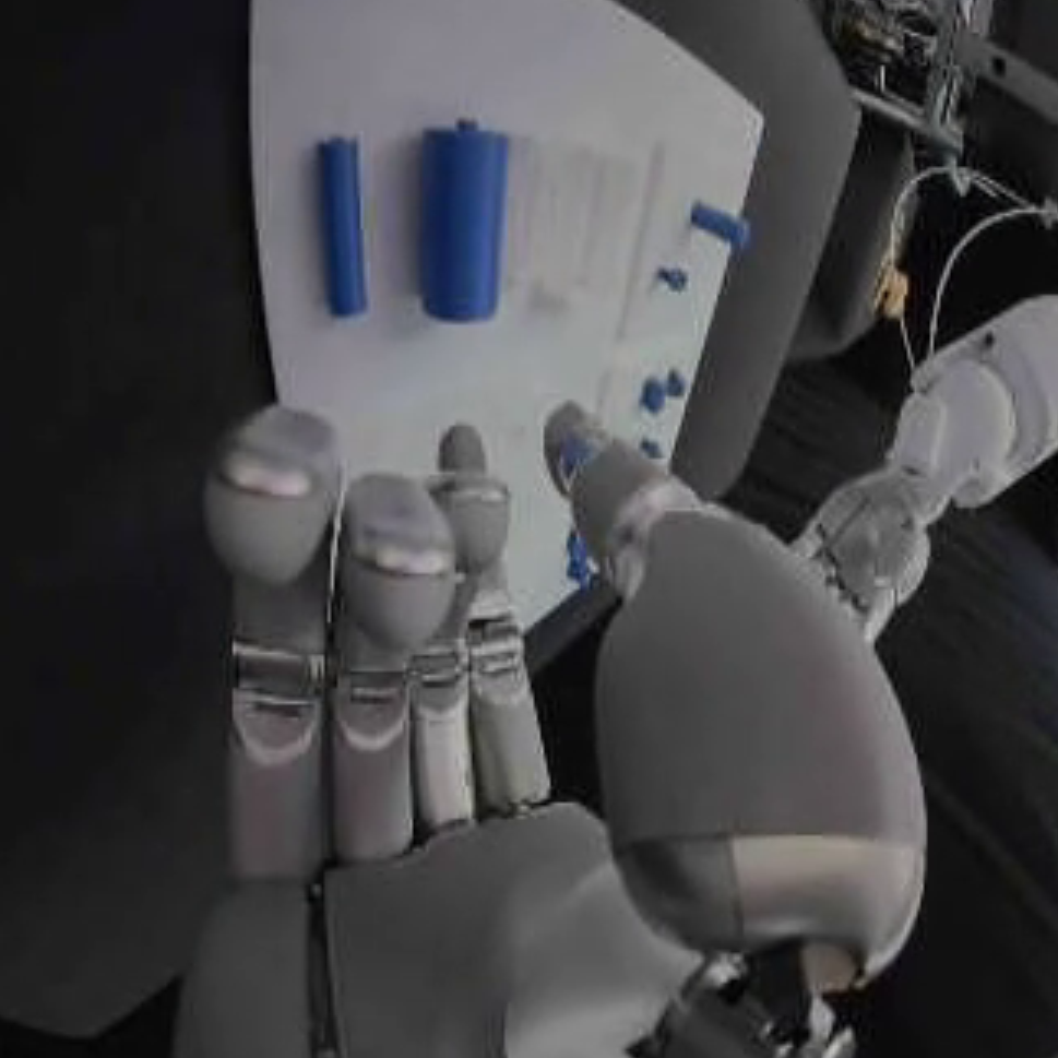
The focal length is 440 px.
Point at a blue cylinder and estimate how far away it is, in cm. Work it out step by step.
Pixel: (463, 171)
Opposite edges: (460, 319), (466, 123)
Size in pixels = sqrt((466 - 460)**2 + (319 - 123)**2) = 196 px
True size ~ 5.9 cm
Distance from the camera = focal length * true size / size in pixels = 440 * 5.9 / 196 = 13.2 cm
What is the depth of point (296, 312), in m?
0.14
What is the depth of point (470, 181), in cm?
13.2
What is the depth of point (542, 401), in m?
0.26
